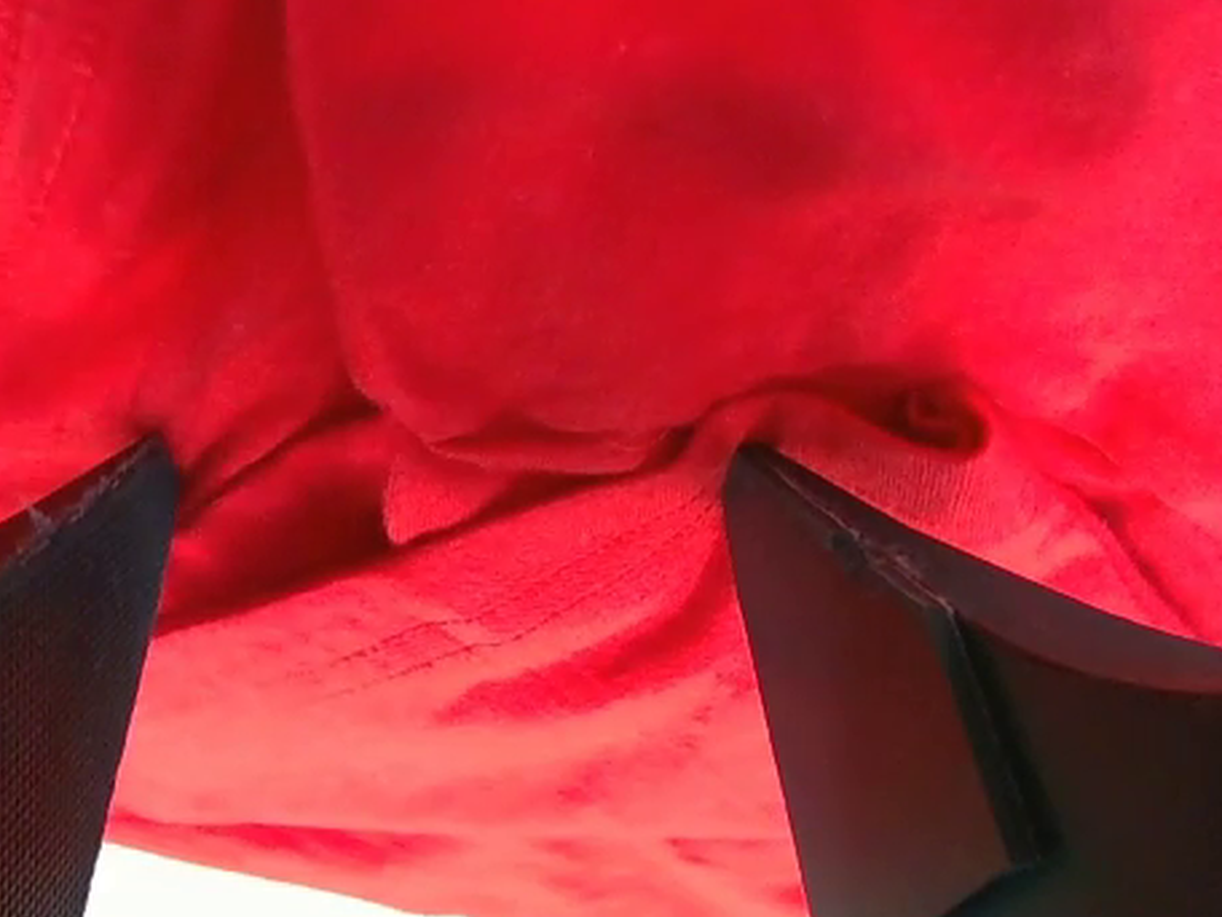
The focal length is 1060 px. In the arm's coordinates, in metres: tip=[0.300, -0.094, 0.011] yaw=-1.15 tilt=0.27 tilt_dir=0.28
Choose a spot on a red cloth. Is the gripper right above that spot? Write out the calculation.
Red cloth: at (470, 108)
Spot straight below the gripper: (458, 469)
Error right in the picture ≈ 0.002 m
Error up in the picture ≈ 0.055 m
Picture right, in the arm's axes = (cos(yaw), sin(yaw)) = (cos(-1.15), sin(-1.15)) = (0.408, -0.913)
Picture up, in the arm's axes = (-sin(yaw), cos(yaw)) = (0.913, 0.408)
Move = error right * picture right + error up * picture up = 0.002 * (0.408, -0.913) + 0.055 * (0.913, 0.408) = (0.051, 0.021) m
Target = tip + move = (0.300, -0.094) + (0.051, 0.021) = (0.351, -0.073) m
Length of the move = sqrt(0.051^2 + 0.021^2) = 0.055 m
Lined up (within 0.02 m)? 0.055 >= 0.02, so no
